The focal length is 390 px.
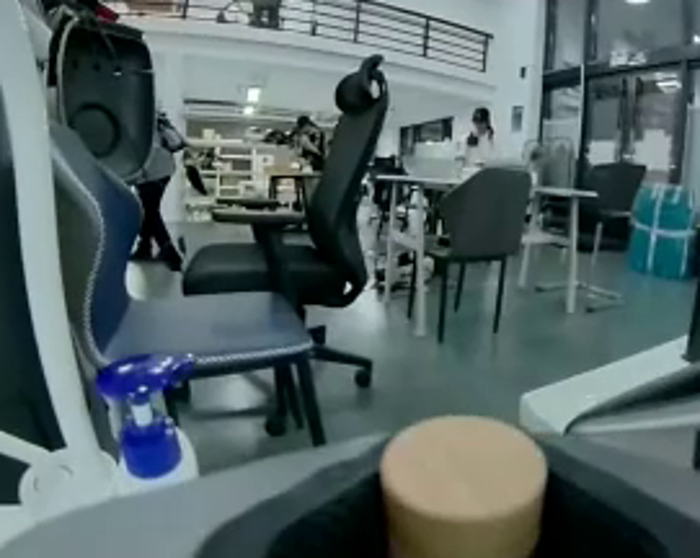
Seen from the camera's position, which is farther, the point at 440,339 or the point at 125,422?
the point at 440,339

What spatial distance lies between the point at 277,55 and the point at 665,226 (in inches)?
194.82

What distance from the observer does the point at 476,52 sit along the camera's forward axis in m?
5.521

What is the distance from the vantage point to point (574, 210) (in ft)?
6.295

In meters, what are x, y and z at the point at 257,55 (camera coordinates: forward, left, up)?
(4.572, 1.291, 2.788)

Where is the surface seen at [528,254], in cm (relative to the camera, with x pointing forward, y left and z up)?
(233.6, -115.5, 15.3)

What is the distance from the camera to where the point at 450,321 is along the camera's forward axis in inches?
76.91

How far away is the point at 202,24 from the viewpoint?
4.254 meters

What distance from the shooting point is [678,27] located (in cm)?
290.1

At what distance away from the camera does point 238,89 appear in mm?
4968

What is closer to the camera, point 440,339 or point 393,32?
point 440,339

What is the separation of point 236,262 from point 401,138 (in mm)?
5733

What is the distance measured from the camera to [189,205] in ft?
15.342

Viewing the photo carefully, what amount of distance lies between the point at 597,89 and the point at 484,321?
175.29 inches

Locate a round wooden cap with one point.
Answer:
[463,497]

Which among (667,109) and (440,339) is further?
(667,109)

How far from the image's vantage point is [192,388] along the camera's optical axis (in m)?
1.346

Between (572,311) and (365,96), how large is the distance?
1750 mm
